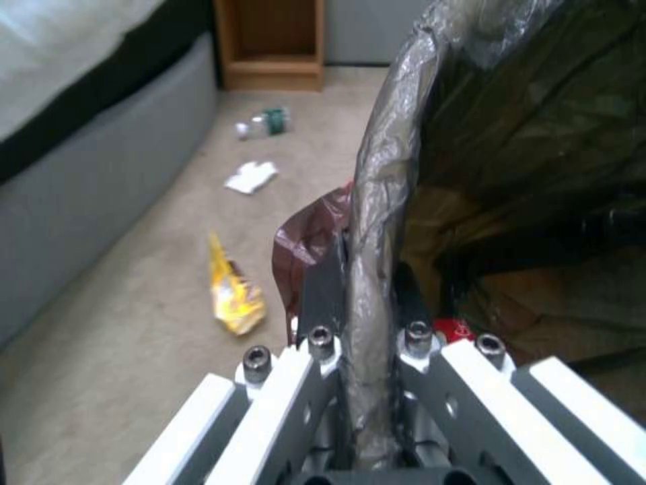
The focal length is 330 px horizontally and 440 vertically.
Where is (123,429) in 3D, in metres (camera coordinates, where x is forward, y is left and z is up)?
(0.457, 0.280, -0.196)

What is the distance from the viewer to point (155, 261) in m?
0.68

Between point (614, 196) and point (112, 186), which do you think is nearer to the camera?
point (614, 196)

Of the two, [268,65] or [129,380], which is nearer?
[129,380]

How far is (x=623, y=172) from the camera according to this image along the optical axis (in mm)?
164

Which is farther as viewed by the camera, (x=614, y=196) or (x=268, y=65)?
(x=268, y=65)

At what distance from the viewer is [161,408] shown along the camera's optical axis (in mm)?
478

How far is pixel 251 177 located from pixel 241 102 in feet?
1.43

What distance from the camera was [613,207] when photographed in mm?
181

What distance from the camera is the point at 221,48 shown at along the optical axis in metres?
1.23

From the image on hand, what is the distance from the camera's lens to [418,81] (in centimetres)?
10.3

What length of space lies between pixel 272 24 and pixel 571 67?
4.809ft

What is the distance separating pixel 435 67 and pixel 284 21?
1474mm

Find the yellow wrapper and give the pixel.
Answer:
(233, 296)

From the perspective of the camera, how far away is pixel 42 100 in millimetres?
496

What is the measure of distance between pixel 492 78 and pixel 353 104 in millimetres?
1179

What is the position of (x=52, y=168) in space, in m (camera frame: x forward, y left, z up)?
(0.551, 0.458, 0.096)

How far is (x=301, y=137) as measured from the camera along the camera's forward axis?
105.3 centimetres
